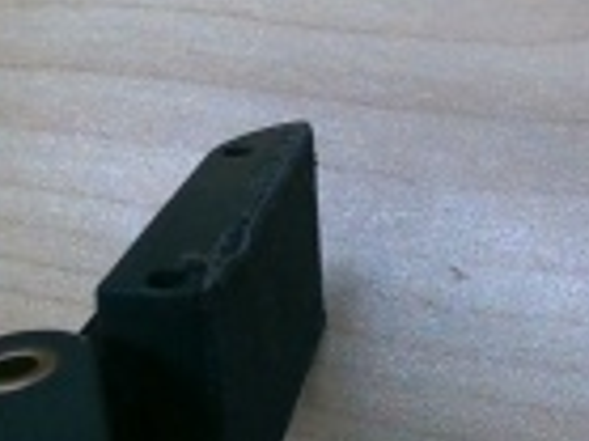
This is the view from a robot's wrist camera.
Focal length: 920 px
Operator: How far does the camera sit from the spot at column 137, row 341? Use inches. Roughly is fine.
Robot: About 3 inches
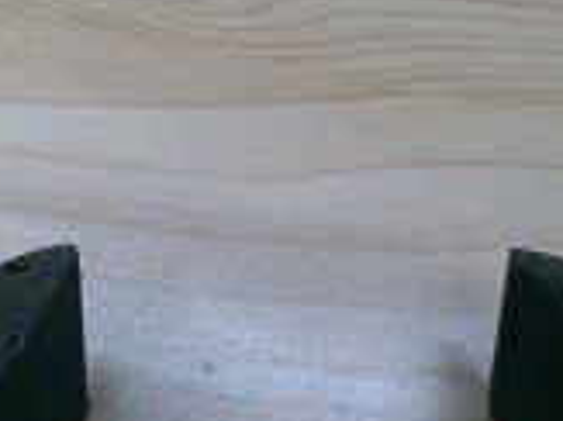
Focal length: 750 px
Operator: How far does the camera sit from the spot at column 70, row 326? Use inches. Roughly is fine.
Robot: About 3 inches
